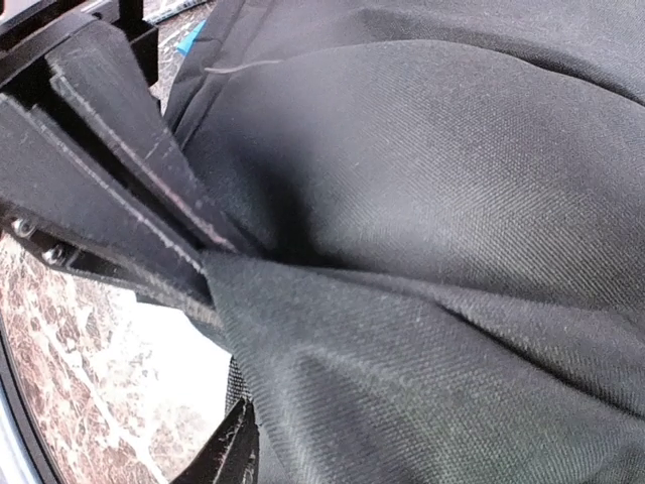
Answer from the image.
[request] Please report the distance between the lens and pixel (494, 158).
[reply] Roughly 0.067 m.
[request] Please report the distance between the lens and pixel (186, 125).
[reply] Roughly 0.124 m.
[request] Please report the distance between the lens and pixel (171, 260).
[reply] Roughly 0.065 m.
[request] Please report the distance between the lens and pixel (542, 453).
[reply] Roughly 0.036 m.
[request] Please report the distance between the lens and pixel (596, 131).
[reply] Roughly 0.060 m.
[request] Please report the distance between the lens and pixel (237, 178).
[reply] Roughly 0.106 m.
